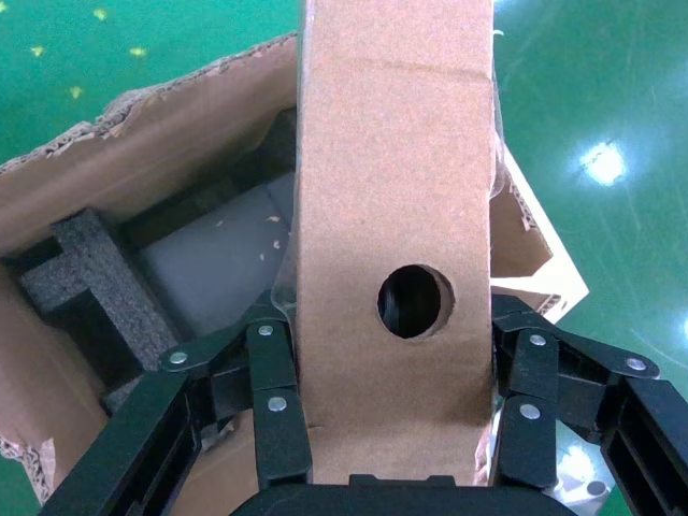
Input: Can you estimate how far the surface at x=228, y=146 is from the surface at x=176, y=289?
Output: Around 18.9 cm.
Input: Check whether the surface at x=28, y=339 lies at a greater depth than the surface at x=42, y=74. Answer yes or no.
Output: No.
Input: What's the camera's distance to the surface at x=152, y=237?
Output: Around 59.7 cm.
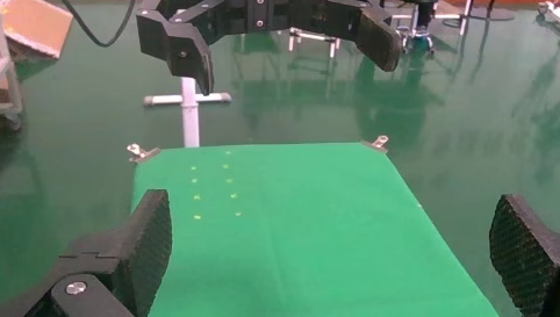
Input: Can you estimate how far the surface at x=260, y=303 is from the surface at x=209, y=213?
Output: Around 32.7 cm.
Input: What's the camera's distance to the surface at x=187, y=203?
Output: Around 124.1 cm.
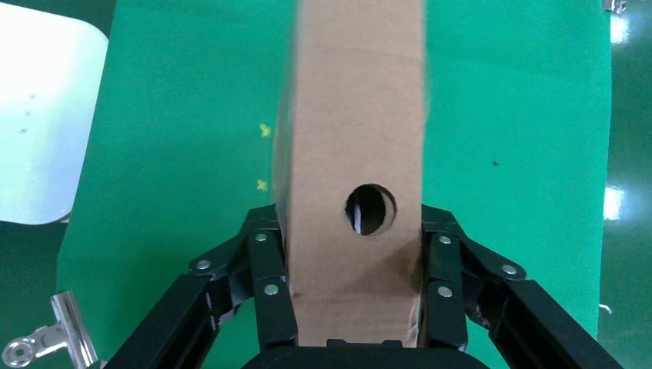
Input: Can you estimate how far the surface at x=50, y=81 is from the surface at x=213, y=201?
Output: Around 19.6 cm.
Input: What's the camera's distance to the surface at x=50, y=81?
Output: Around 32.2 cm.
